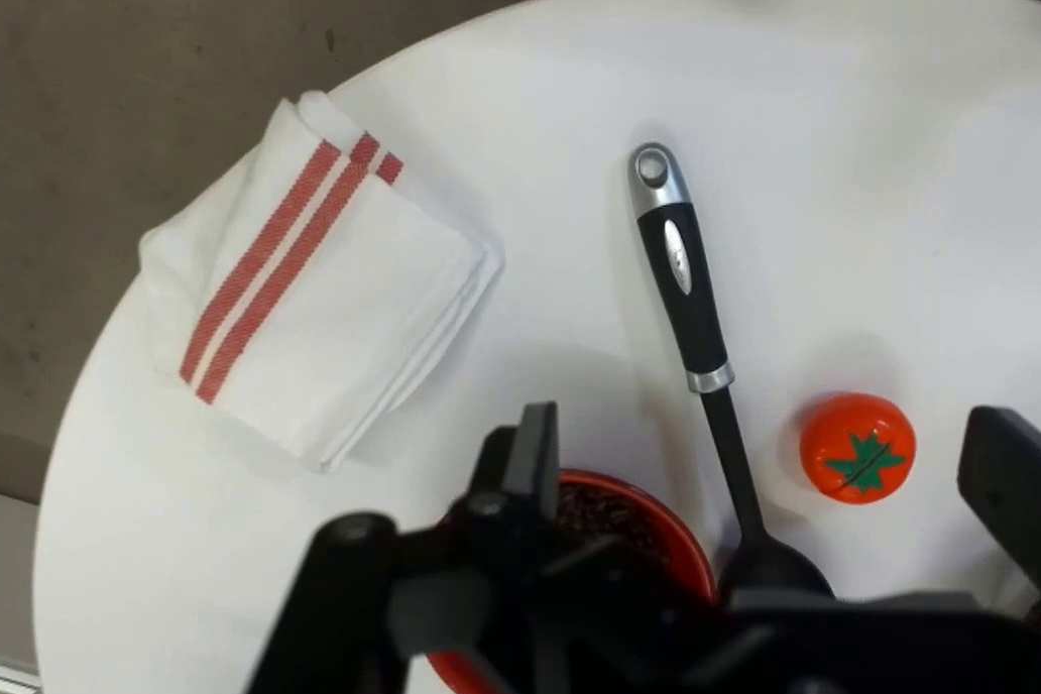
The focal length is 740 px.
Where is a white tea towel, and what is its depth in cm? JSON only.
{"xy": [349, 315], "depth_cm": 36.7}
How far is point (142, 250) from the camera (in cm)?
39.1
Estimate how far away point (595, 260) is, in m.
0.40
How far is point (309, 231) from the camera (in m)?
0.36
